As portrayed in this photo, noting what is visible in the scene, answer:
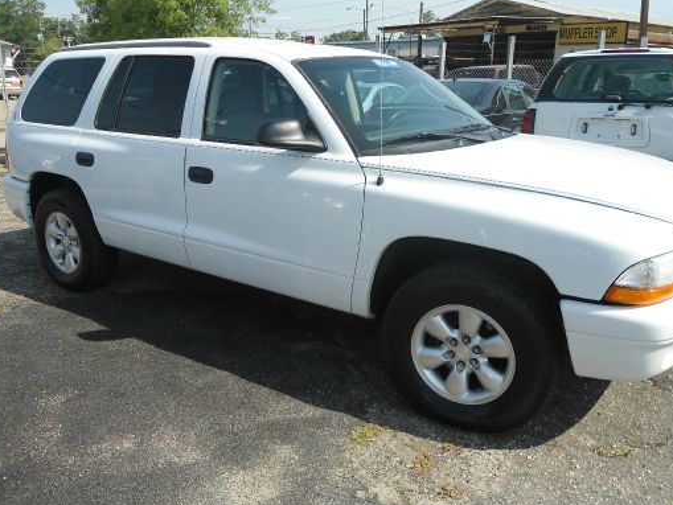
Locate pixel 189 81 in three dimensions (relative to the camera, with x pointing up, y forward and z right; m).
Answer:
(1.05, 4.01, -0.90)

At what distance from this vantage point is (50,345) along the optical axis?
13.5ft

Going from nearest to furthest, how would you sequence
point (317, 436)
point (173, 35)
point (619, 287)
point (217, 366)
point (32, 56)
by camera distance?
point (619, 287) → point (317, 436) → point (217, 366) → point (173, 35) → point (32, 56)

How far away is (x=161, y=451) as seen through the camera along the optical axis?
298 centimetres

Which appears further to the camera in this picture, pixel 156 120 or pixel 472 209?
pixel 156 120

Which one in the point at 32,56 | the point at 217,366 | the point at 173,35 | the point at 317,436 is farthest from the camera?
the point at 32,56

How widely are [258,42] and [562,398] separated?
2.69 m

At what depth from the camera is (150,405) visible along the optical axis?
3.39 meters

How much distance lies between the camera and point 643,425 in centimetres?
315

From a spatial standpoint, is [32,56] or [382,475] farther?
[32,56]

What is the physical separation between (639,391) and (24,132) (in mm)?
4669

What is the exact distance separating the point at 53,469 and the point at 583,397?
8.61ft

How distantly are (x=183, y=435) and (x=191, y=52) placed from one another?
2.34m

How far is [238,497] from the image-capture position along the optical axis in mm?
2660

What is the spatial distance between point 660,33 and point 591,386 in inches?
1428

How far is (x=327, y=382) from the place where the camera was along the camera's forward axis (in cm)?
360

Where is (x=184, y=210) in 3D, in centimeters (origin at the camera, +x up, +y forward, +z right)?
(26, 400, -94)

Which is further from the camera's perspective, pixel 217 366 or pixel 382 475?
pixel 217 366

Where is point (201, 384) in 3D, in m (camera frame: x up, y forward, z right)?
(-0.73, 3.60, -0.75)

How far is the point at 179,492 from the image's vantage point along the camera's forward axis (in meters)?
2.70

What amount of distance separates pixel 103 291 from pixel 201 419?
225 cm

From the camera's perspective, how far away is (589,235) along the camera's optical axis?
2.58m

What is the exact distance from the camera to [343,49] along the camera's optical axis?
413 cm
